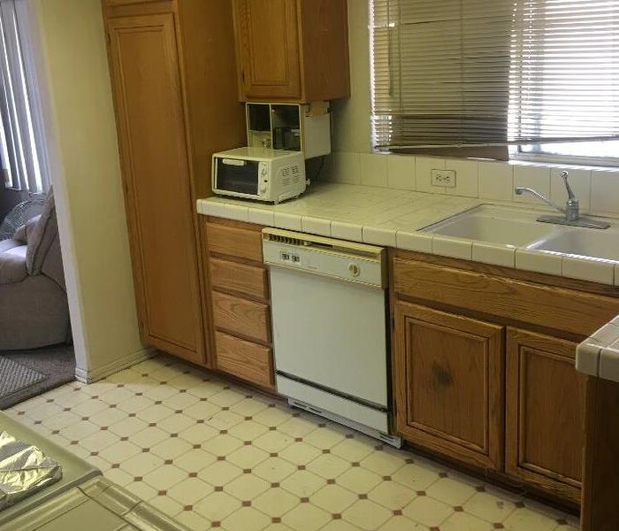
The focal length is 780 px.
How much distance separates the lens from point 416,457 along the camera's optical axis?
3092 mm

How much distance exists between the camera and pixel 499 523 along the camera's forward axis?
267cm

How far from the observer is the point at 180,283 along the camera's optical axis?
12.4ft

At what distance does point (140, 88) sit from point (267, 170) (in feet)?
2.62

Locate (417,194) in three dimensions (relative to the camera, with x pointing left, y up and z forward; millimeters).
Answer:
(-483, 318, 3475)

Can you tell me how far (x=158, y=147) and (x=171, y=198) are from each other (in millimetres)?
246

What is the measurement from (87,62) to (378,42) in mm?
1363

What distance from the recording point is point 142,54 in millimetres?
3562

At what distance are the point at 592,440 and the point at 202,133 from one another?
94.2 inches

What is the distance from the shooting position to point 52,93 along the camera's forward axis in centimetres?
355

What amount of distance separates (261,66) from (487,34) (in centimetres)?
100

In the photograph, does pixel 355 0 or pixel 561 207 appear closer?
pixel 561 207

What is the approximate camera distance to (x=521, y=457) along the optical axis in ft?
8.85

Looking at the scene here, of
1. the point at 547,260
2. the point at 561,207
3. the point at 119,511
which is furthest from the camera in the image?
the point at 561,207

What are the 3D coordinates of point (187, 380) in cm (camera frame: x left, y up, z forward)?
(60, -57, 387)

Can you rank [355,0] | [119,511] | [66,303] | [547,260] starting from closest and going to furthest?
[119,511] → [547,260] → [355,0] → [66,303]

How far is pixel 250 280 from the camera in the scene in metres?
3.44

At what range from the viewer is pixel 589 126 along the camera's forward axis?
2977 millimetres

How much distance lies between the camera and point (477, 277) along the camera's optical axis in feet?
8.70

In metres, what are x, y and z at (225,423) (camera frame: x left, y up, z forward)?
(0.37, -0.70, 3.43)

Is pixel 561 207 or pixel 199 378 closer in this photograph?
pixel 561 207

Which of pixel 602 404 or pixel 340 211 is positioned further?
pixel 340 211

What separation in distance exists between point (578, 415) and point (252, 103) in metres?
2.00
